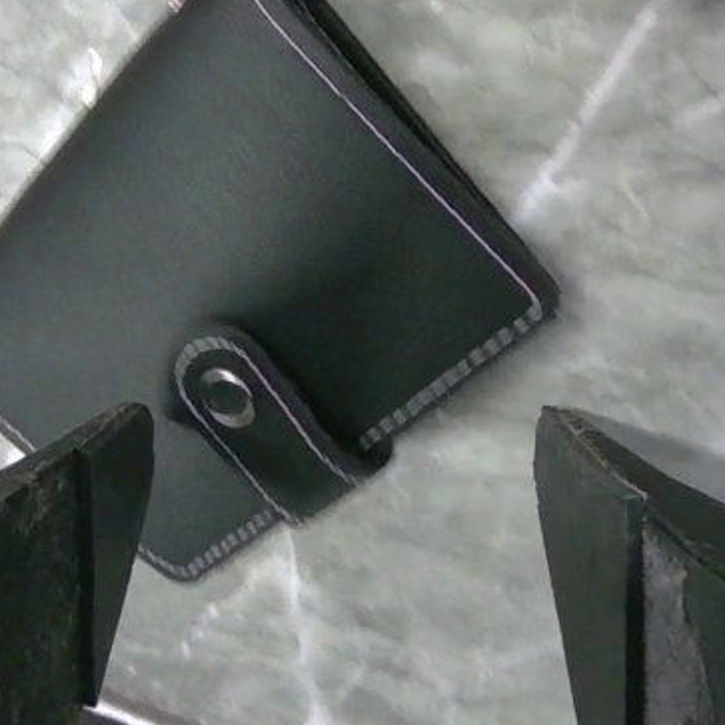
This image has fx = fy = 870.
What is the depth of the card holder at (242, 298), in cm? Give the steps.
Actual size ≈ 7.8 cm
Opposite edges: (80, 122), (380, 466)
Size in pixels = √((380 − 80)² + (466 − 122)²) = 456 px
Depth = focal length × actual size ÷ size in pixels = 870 × 7.8 ÷ 456 = 14.9 cm
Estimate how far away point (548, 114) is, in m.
0.134
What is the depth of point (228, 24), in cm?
12.8
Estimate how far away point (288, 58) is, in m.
0.127
